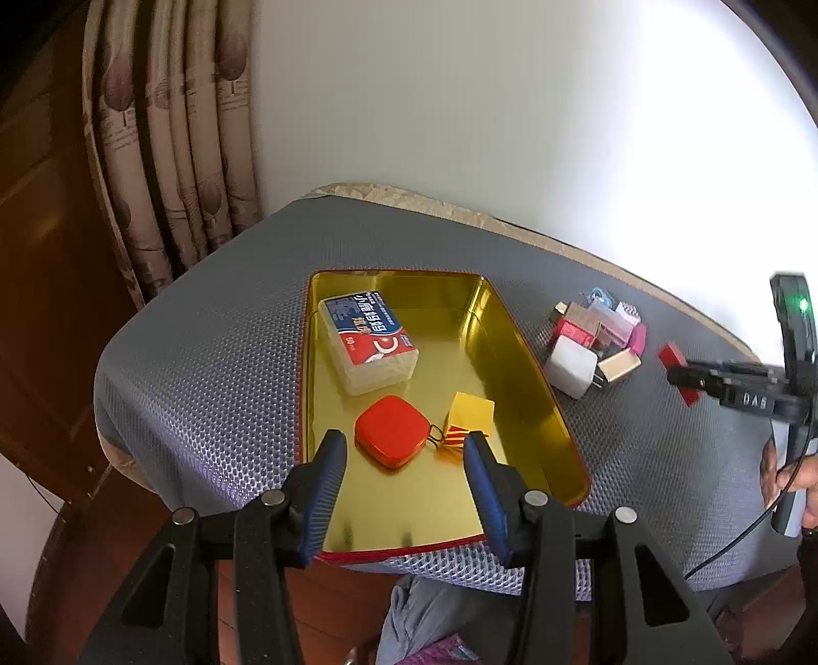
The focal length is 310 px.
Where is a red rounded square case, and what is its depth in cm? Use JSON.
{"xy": [391, 431], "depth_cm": 21.3}
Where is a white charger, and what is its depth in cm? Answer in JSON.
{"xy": [570, 366], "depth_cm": 26.8}
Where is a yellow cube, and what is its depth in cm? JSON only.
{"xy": [469, 419], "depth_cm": 21.2}
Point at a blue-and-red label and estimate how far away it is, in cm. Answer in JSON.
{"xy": [368, 341], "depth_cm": 24.2}
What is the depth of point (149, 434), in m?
0.260
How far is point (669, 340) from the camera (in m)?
0.359
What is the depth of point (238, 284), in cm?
33.8
